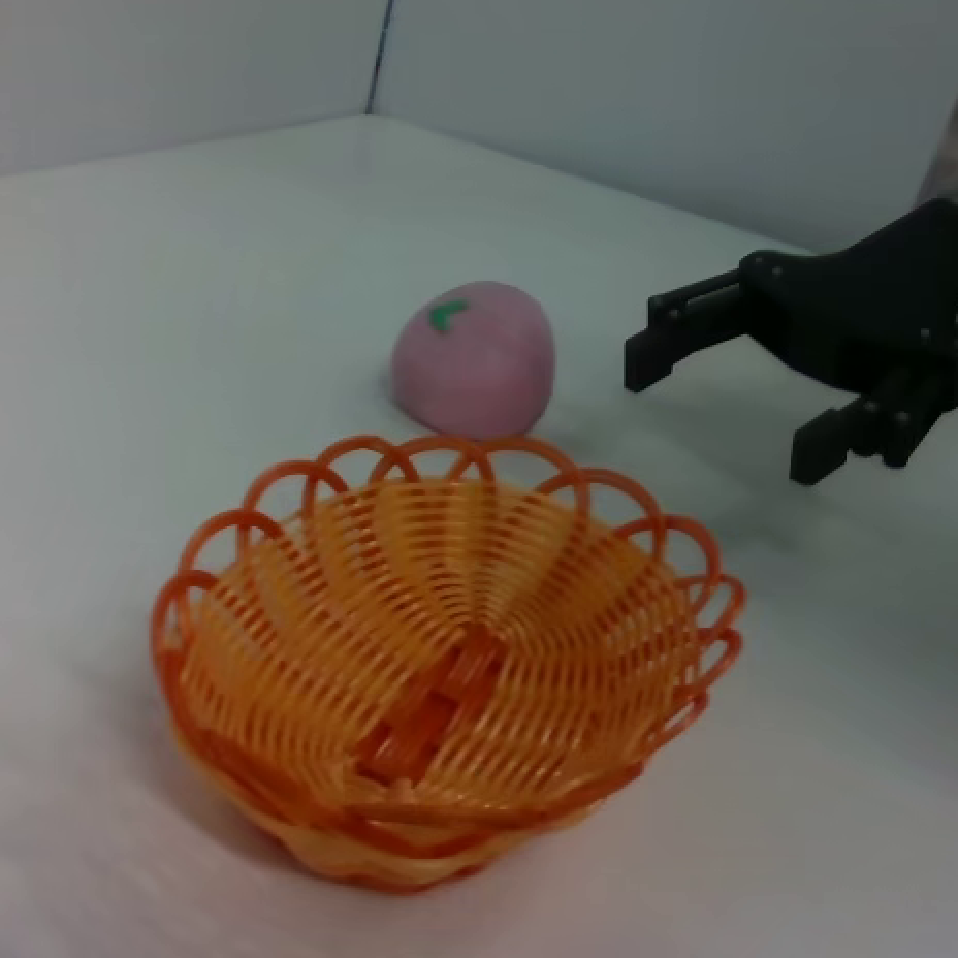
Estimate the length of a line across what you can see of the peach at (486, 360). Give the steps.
Physical span ~ 6.0 cm
Edges: (391, 360), (554, 360)
Span in the image = 554 - 391 = 163 px
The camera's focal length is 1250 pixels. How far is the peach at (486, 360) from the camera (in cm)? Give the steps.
Distance from the camera = focal length * physical span / span in the image = 1250 * 6.0 / 163 = 46.0 cm
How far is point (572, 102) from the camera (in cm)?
84.3
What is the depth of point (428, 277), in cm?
62.0
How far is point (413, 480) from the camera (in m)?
0.360
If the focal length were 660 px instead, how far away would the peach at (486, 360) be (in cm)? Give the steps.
Distance from the camera = focal length * physical span / span in the image = 660 * 6.0 / 163 = 24.3 cm
